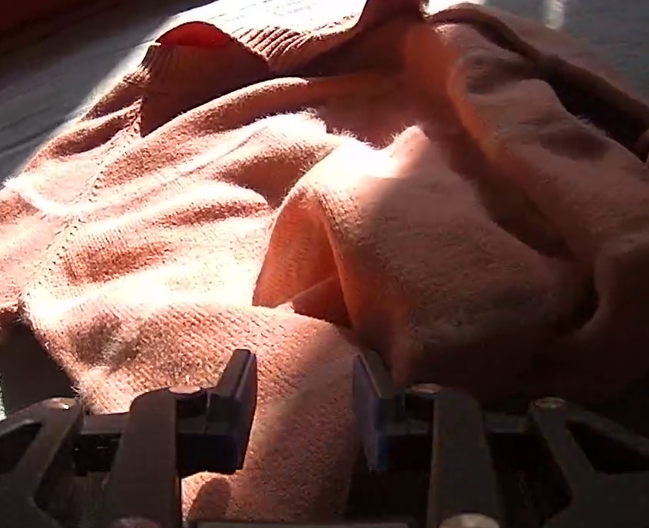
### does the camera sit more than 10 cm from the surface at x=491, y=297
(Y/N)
Y

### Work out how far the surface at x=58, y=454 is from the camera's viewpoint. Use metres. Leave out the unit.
0.083

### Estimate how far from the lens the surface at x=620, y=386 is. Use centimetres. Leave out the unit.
21.1

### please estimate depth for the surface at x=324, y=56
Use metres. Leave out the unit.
0.446

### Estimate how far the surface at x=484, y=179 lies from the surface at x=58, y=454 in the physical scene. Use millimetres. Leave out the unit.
244

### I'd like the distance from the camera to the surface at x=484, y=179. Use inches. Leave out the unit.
11.0

